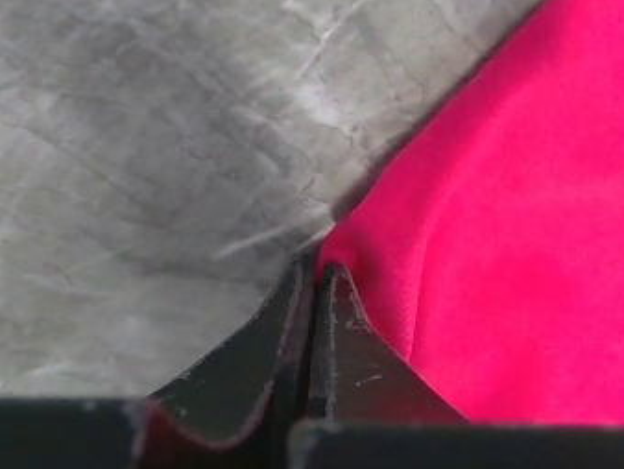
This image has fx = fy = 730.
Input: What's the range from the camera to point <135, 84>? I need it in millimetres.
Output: 122
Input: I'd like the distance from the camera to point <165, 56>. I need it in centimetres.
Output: 12.1
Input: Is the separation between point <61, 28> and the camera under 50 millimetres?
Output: No.
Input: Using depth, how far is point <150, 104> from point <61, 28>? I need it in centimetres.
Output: 1.9
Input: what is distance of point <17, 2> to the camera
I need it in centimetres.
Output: 11.0
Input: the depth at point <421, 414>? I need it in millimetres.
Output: 79
